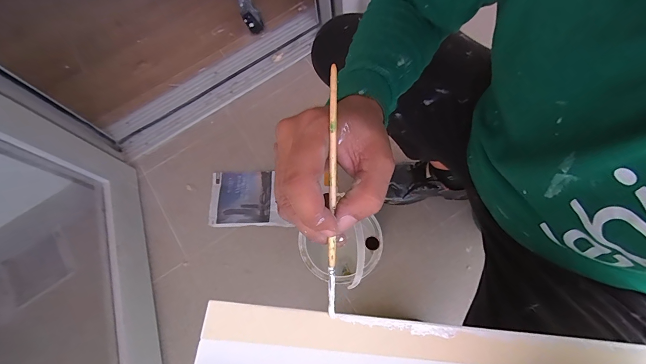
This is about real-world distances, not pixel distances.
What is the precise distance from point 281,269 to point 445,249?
0.43 m

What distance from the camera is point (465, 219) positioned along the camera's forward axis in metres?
0.83

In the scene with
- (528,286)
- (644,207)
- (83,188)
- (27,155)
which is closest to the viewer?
(644,207)

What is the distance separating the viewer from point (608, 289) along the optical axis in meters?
0.35

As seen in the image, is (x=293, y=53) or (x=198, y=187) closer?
(x=198, y=187)

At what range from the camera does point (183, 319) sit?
818mm

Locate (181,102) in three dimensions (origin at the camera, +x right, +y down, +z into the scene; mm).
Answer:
(-443, -249, 1001)

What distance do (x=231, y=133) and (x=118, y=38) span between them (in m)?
0.58

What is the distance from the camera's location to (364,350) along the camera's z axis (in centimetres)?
23.5

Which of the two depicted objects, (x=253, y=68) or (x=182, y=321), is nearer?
(x=182, y=321)

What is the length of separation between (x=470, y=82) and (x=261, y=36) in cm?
75.7

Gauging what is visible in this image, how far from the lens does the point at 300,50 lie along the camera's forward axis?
1037 mm

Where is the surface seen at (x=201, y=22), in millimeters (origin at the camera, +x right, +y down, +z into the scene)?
(-406, -532, 1070)

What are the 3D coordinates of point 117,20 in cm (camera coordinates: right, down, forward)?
(-74.6, -58.7, 116.1)

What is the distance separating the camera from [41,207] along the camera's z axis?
0.86 m

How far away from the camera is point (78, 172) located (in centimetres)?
75.3

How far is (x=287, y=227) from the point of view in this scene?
875 mm

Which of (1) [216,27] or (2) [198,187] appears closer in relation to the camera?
(2) [198,187]

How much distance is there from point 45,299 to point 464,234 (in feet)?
3.71

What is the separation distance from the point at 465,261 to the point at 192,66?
3.248 feet

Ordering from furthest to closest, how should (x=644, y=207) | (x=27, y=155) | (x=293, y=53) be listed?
1. (x=293, y=53)
2. (x=27, y=155)
3. (x=644, y=207)

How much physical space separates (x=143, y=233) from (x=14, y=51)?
0.87m

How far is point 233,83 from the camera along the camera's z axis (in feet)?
3.36
